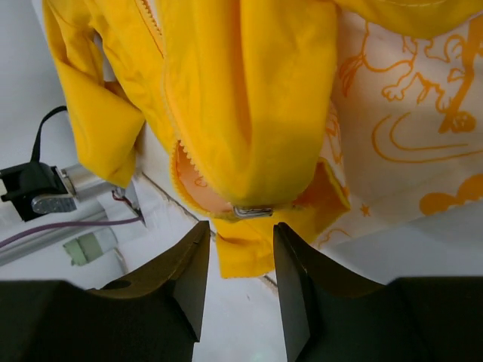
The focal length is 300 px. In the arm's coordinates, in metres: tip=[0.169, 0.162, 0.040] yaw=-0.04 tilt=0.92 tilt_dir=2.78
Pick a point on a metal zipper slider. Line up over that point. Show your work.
Metal zipper slider: pixel (253, 212)
Spot straight below the gripper: (282, 205)
Gap right in the image ~ 0.012 m, after correcting for the viewing angle (in raw pixels, the point is left of the landing spot)
Gap up in the image ~ 0.019 m, after correcting for the viewing angle (in raw pixels, the point is below the landing spot)
Image right, in the arm's axes = (cos(yaw), sin(yaw)) = (cos(-0.04), sin(-0.04)) = (0.999, -0.040)
Image up, in the arm's axes = (-sin(yaw), cos(yaw)) = (0.040, 0.999)
Move = gap right * image right + gap up * image up = 0.012 * (0.999, -0.040) + 0.019 * (0.040, 0.999) = (0.013, 0.019) m
New position = tip + move = (0.169, 0.162) + (0.013, 0.019) = (0.182, 0.181) m
Length of the move = sqrt(0.013**2 + 0.019**2) = 0.023 m
Lined up before moving (within 0.02 m)? 0.023 >= 0.02, so no
